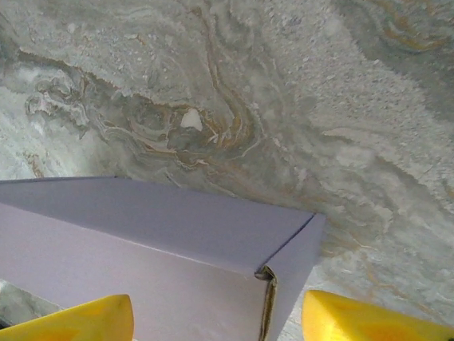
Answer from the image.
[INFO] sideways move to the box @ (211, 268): left by 0.2cm
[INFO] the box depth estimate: 11.1cm
